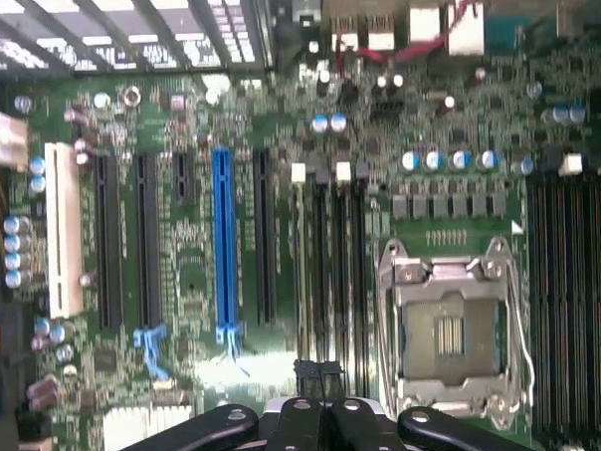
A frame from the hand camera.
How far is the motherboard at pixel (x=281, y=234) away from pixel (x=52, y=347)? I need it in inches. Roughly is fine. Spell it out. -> five inches
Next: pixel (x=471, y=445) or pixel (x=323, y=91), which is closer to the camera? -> pixel (x=471, y=445)
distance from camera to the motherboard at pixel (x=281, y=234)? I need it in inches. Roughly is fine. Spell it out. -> eight inches
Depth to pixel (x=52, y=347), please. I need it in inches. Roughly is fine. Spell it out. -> eight inches
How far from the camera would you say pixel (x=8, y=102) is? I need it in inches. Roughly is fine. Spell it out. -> eight inches
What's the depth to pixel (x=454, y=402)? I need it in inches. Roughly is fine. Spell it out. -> eight inches
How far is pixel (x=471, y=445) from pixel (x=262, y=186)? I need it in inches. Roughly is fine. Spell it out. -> six inches
